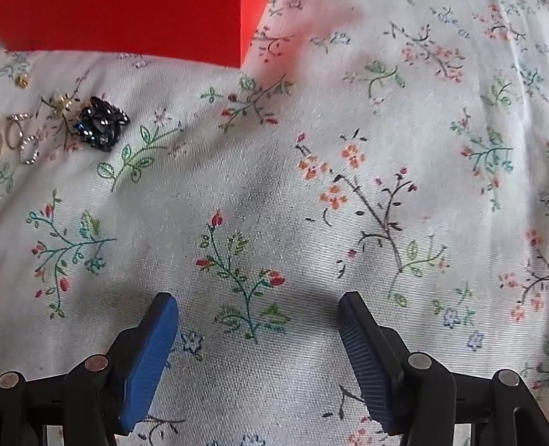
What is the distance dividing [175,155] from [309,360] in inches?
4.00

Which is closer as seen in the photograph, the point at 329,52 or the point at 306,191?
the point at 306,191

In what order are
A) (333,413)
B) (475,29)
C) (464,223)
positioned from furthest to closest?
(475,29) → (464,223) → (333,413)

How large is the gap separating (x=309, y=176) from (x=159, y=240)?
0.221 feet

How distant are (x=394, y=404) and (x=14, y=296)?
15.4 cm

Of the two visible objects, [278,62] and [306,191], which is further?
[278,62]

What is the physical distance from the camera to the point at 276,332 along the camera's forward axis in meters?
0.118

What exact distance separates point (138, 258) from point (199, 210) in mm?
33

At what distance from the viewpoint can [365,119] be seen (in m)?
0.140

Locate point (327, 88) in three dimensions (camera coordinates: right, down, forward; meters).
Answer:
(0.026, -0.064, 0.143)

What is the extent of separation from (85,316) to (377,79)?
0.177 metres

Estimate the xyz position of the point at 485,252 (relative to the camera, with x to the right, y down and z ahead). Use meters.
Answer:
(0.102, 0.015, 0.132)

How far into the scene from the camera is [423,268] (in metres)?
0.128

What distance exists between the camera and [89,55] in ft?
0.484

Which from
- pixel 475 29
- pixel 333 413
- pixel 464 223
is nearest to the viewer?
pixel 333 413

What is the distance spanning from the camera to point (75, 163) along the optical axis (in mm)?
131

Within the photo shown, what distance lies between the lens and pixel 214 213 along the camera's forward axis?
129 millimetres

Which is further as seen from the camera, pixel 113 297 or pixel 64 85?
pixel 64 85

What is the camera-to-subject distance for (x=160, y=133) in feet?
0.455

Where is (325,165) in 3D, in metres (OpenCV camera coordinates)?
(0.022, -0.024, 0.133)

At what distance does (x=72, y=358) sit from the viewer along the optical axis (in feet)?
0.355

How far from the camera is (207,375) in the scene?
111mm

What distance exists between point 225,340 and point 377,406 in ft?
0.208
